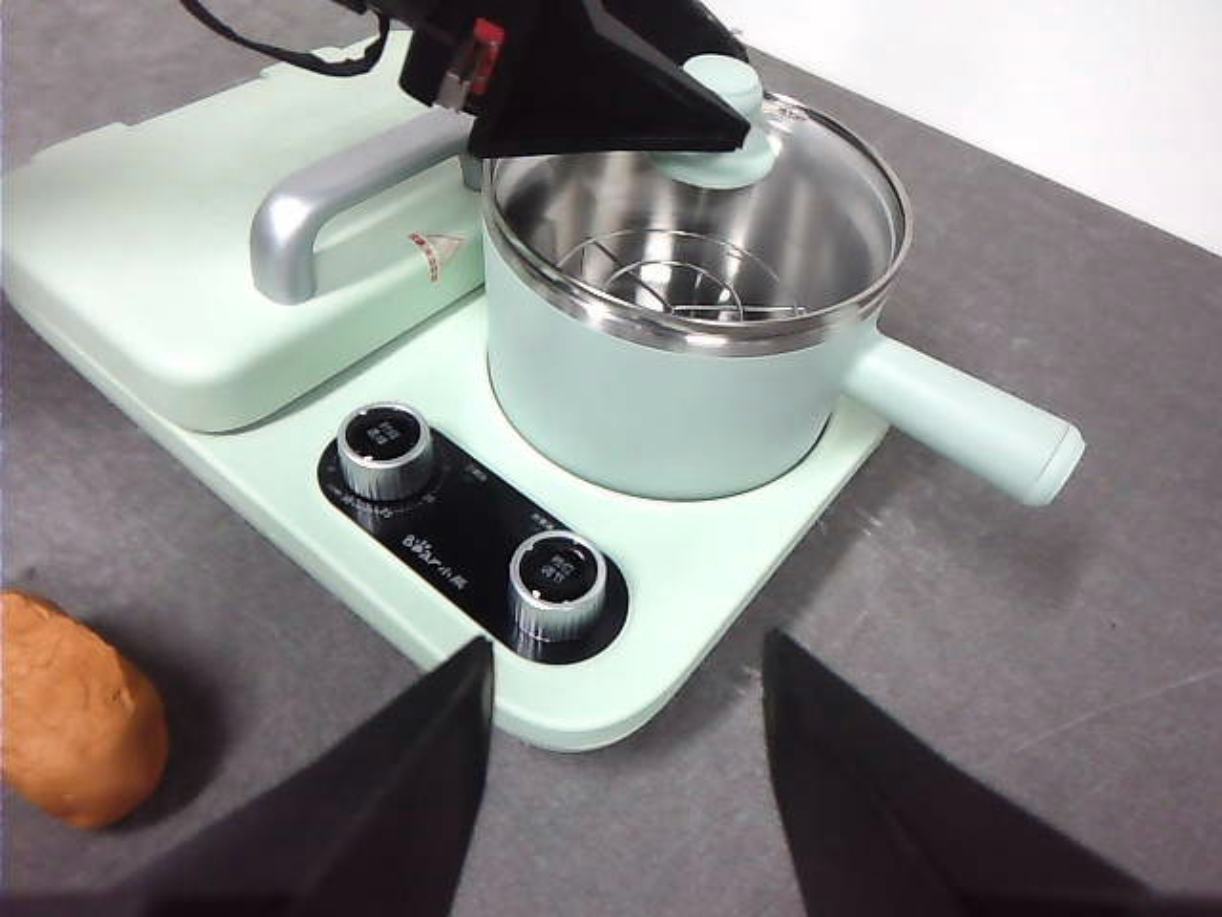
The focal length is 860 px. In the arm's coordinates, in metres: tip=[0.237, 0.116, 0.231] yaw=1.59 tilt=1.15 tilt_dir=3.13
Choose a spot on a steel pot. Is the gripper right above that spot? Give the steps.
Steel pot: pixel (671, 383)
Where the gripper would land: below the image
Error right in the image ≈ 0.019 m
Error up in the image ≈ 0.154 m
Image right, in the arm's axes = (cos(yaw), sin(yaw)) = (cos(1.59), sin(1.59)) = (-0.019, 1.000)
Image up, in the arm's axes = (-sin(yaw), cos(yaw)) = (-1.000, -0.019)
Move = error right × image right + error up × image up = 0.019 × (-0.019, 1.000) + 0.154 × (-1.000, -0.019) = (-0.154, 0.016) m
New position = tip + move = (0.237, 0.116) + (-0.154, 0.016) = (0.083, 0.132) m
Length of the move = √((-0.154)² + 0.016²) = 0.155 m
Lined up (within 0.02 m)? 0.155 ≥ 0.02, so no
